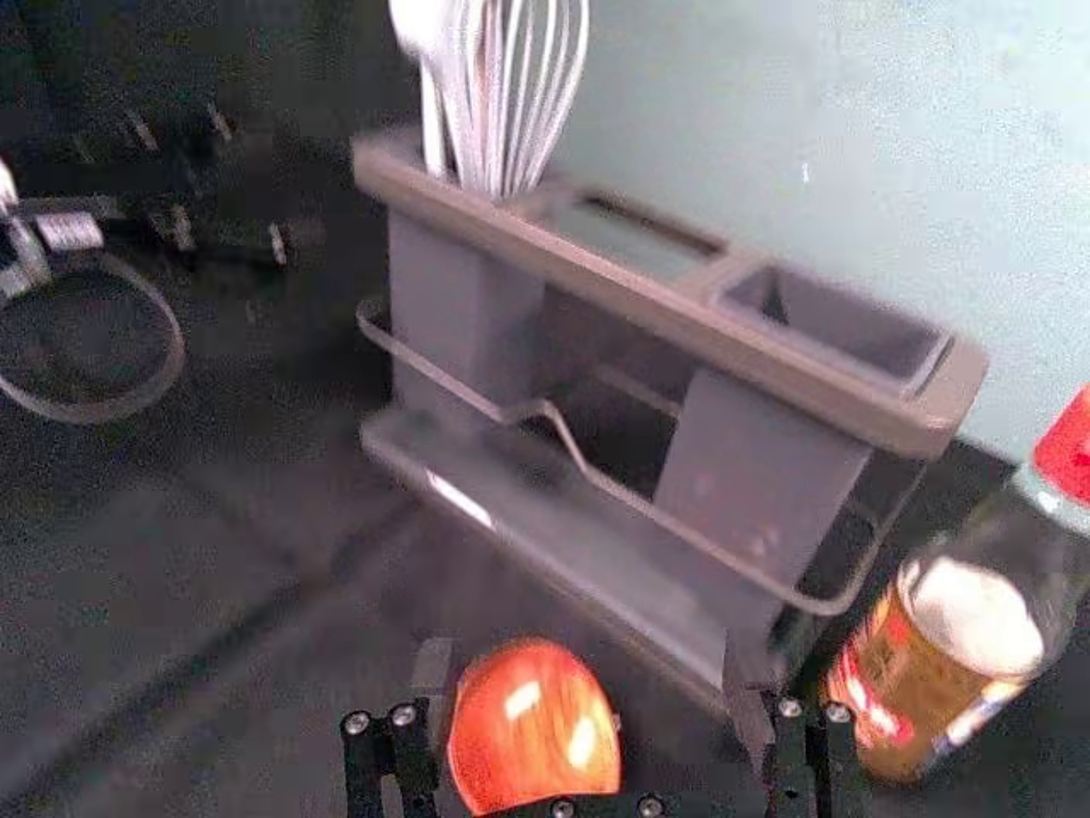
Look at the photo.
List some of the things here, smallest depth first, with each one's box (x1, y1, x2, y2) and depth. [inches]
gray utensil holder: [354, 133, 986, 712], 7.8 in
bottle with red cap: [823, 387, 1090, 781], 7.9 in
white spoon: [388, 0, 462, 177], 9.1 in

